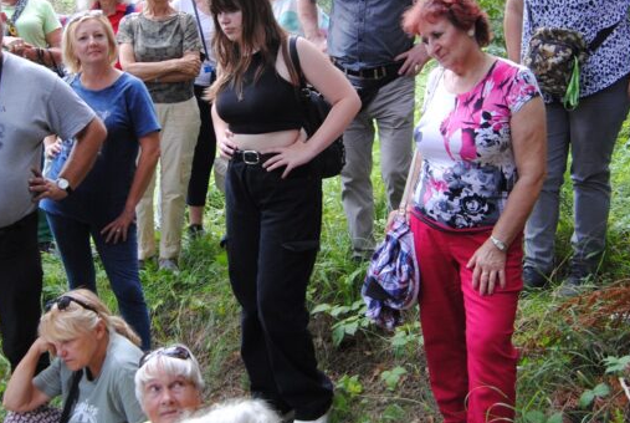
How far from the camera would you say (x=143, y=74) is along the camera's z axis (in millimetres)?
4879

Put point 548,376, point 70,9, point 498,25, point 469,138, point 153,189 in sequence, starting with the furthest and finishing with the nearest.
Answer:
point 70,9
point 498,25
point 153,189
point 548,376
point 469,138

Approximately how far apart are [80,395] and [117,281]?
84cm

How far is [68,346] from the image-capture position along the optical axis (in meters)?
3.24

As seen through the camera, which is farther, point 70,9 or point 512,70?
point 70,9

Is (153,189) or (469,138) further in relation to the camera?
(153,189)

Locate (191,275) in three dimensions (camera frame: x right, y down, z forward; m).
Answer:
(-0.71, 0.37, 5.08)

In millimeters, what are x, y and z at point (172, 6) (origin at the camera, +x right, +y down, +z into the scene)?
(-843, -1204, 5049)

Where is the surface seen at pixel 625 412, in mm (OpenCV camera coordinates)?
(1009, 648, 2945)

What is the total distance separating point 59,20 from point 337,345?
301cm

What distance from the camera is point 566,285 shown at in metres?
4.00

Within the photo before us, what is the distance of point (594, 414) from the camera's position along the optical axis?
2.99 meters

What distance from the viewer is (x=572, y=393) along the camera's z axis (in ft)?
10.7

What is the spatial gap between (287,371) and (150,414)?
88 centimetres

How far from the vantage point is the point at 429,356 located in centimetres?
322

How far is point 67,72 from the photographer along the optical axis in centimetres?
422

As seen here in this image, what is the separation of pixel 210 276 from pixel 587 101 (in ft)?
7.78

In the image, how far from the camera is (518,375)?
3.41 meters

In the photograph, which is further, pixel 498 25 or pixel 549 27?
pixel 498 25

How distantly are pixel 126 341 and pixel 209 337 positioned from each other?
49.2 inches

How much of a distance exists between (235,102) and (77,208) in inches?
43.2

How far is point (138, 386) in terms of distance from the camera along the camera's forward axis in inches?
112

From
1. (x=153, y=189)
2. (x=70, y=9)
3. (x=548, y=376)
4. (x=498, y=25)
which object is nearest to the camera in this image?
(x=548, y=376)
